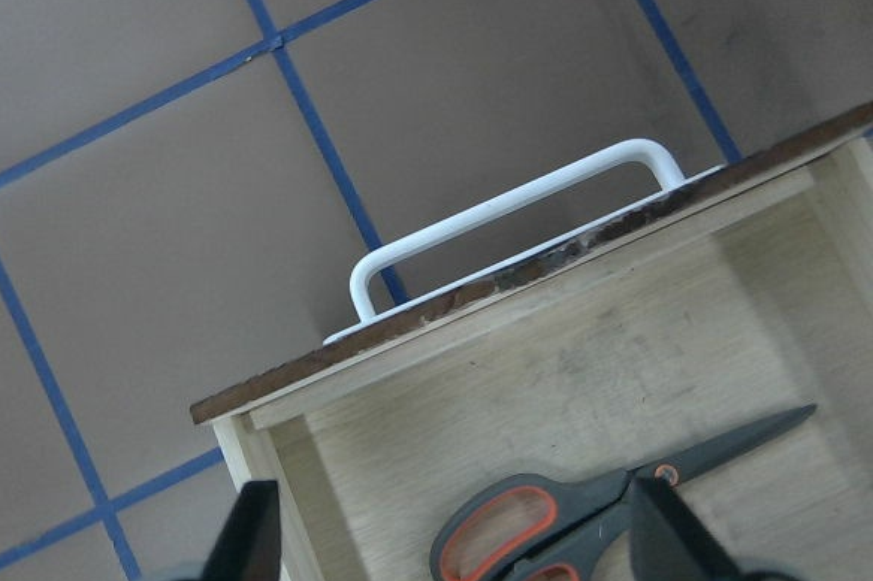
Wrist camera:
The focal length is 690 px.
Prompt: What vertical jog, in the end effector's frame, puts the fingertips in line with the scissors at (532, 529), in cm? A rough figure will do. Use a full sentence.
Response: The TCP, moving up or down in the gripper's frame to center on the scissors at (532, 529), needs to go 9 cm down.

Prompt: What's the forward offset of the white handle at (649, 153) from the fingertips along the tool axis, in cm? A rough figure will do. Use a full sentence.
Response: Depth-wise, along the approach, the white handle at (649, 153) lies in front of the fingers by 18 cm.

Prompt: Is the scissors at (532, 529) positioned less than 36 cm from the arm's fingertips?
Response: yes

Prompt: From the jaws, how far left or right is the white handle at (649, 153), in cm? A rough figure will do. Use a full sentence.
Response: Relative to the jaws, the side-to-side position of the white handle at (649, 153) is 11 cm right.

